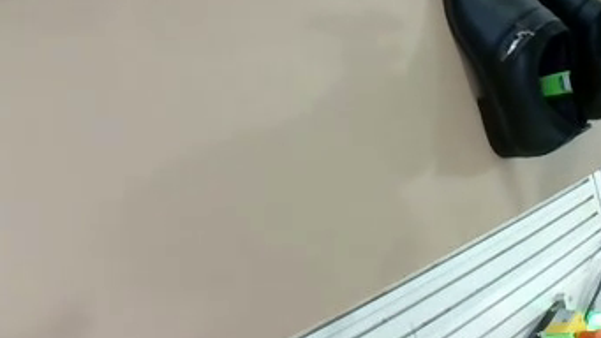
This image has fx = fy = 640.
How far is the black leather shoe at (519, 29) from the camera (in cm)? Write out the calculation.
Real span ≈ 10.4 cm
Edge pixels: (461, 50), (554, 17)
Span in the image = √((554 - 461)² + (50 - 17)²) = 99 px
Depth = focal length · real span / span in the image = 640 · 10.4 / 99 = 67.2 cm
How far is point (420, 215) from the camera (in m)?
0.595
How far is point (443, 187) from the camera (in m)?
0.619
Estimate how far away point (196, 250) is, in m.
0.454
